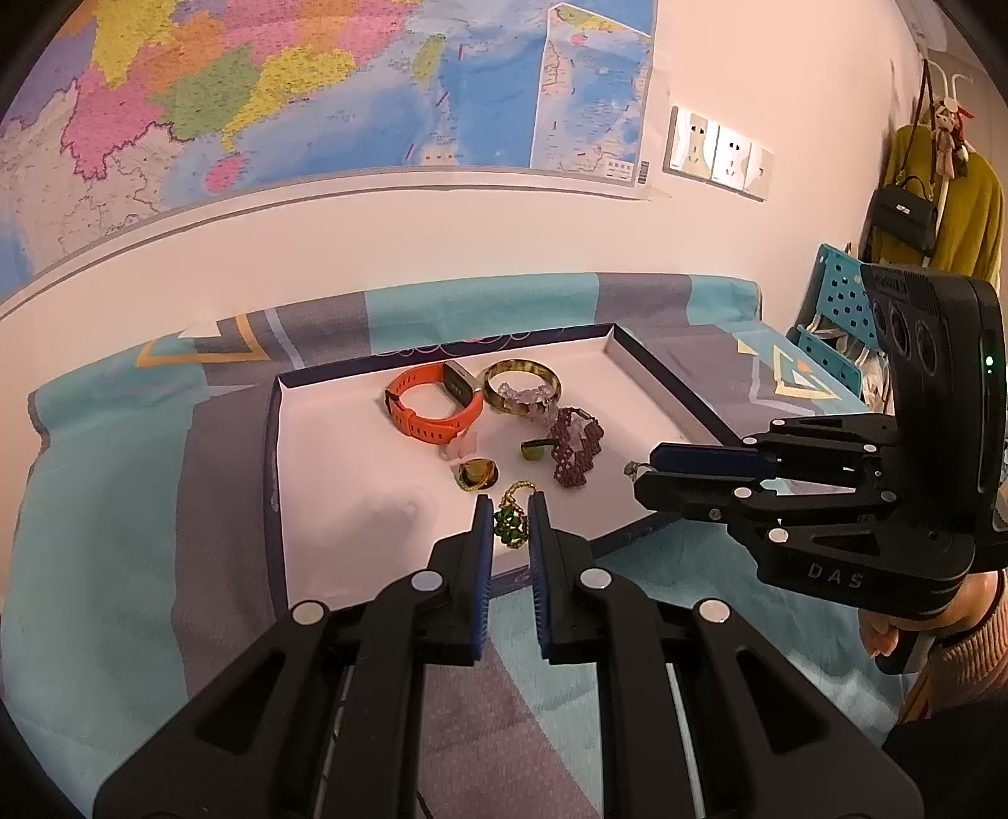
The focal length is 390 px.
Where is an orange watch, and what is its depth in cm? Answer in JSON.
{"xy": [435, 430], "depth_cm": 24.4}
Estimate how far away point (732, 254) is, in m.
0.51
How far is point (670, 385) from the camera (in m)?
0.30
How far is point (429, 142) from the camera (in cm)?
27.1
